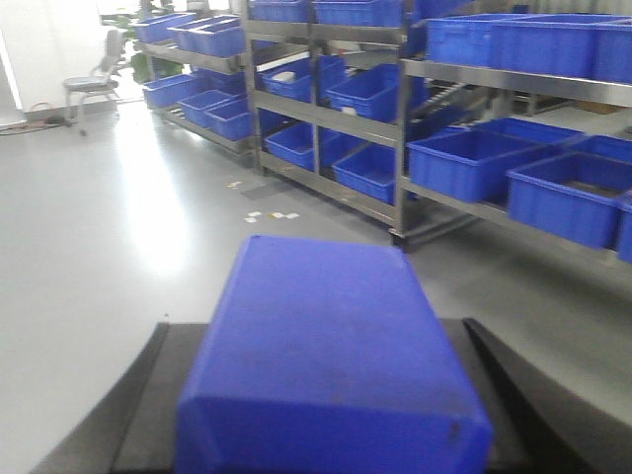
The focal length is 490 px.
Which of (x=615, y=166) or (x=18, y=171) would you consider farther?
(x=18, y=171)

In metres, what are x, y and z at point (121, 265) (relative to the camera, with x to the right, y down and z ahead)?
(-0.877, 0.206, 2.217)

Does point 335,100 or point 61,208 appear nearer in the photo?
point 335,100

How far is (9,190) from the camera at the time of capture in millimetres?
3135

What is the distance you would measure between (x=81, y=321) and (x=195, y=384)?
1.997 m

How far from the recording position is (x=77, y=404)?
146.2cm

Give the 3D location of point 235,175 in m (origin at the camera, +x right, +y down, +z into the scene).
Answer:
(-0.537, -0.297, 3.258)

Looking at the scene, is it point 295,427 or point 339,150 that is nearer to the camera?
point 295,427

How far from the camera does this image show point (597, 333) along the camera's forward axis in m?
1.690

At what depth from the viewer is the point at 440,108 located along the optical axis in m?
2.257

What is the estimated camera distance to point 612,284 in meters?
1.944

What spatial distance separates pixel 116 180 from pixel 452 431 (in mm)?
3468

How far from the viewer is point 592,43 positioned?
1.498 metres

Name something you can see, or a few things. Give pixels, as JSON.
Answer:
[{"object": "chair", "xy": [94, 79]}]

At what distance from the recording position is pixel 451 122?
7.649 ft

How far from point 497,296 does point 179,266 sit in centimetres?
134.8

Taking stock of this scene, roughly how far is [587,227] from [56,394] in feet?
5.637

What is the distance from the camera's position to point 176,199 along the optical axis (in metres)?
2.903
